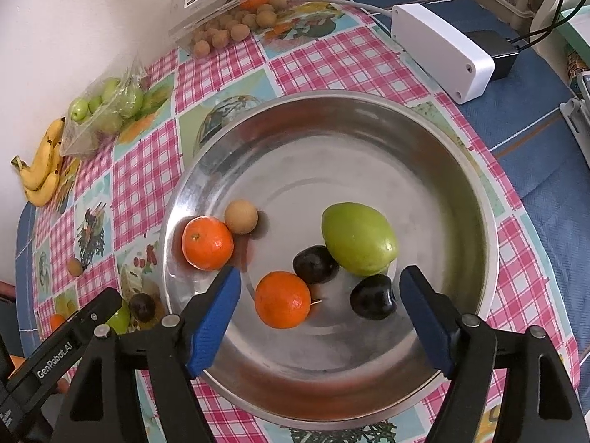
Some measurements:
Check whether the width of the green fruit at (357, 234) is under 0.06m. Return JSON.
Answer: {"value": true}
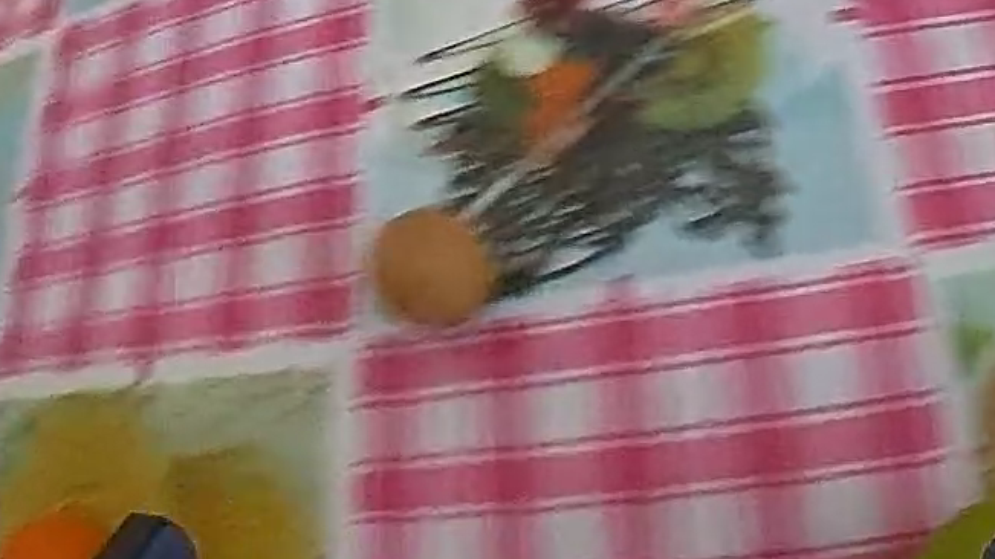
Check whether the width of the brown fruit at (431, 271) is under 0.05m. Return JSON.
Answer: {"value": true}
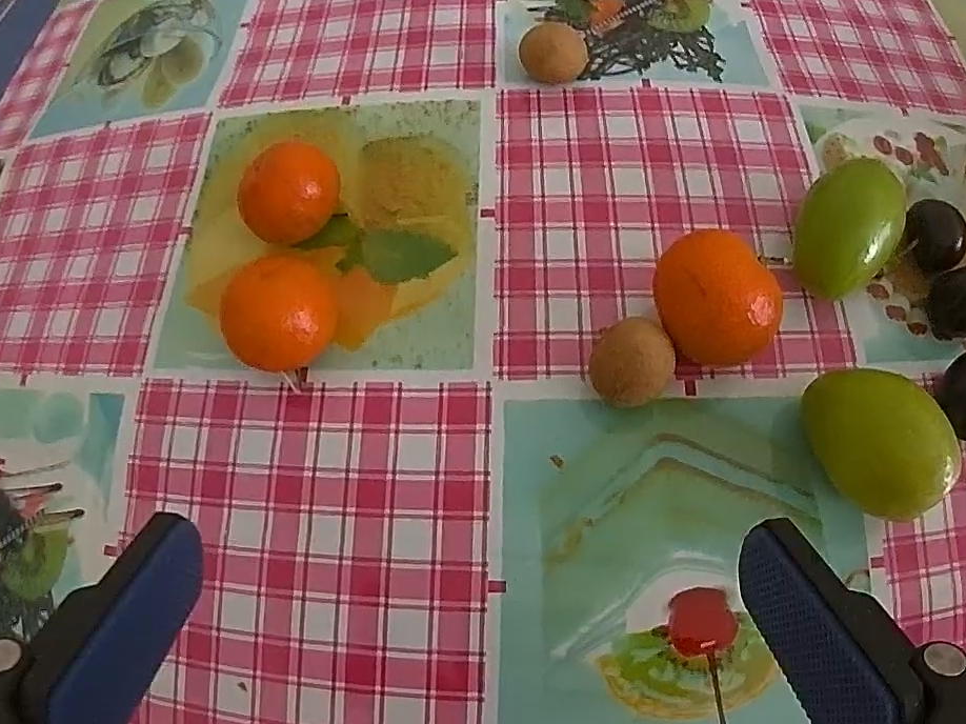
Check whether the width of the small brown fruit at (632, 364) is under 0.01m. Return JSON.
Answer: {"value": false}
